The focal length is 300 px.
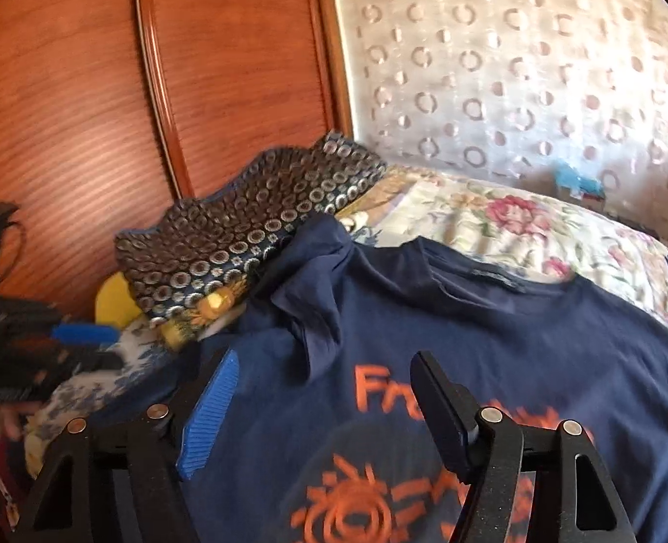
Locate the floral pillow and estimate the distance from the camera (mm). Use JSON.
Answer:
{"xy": [528, 227], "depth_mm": 853}

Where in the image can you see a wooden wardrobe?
[86, 94]

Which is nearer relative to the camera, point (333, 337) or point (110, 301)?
point (333, 337)

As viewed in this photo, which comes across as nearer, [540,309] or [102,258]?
[540,309]

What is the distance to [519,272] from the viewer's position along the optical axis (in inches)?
11.19

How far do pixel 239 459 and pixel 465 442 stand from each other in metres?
0.159

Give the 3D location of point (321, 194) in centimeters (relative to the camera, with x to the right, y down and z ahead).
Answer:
(-1.3, -7.9, 30.7)

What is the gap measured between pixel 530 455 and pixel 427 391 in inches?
1.69

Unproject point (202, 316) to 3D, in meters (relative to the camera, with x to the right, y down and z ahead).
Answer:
(-0.117, 0.040, 0.248)

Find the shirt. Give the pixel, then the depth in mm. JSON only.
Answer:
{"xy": [503, 340], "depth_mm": 217}

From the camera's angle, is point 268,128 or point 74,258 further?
point 268,128

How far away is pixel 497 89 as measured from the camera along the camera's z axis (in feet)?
4.505

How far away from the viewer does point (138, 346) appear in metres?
0.266

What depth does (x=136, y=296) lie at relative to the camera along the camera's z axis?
22.8cm

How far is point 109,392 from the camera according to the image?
21.4 cm

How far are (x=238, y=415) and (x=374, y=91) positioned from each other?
86.46 inches

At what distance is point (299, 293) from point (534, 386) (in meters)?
0.204

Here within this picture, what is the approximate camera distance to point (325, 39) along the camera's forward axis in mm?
955

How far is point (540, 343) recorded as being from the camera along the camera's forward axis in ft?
0.672

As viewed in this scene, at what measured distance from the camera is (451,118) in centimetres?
166.7
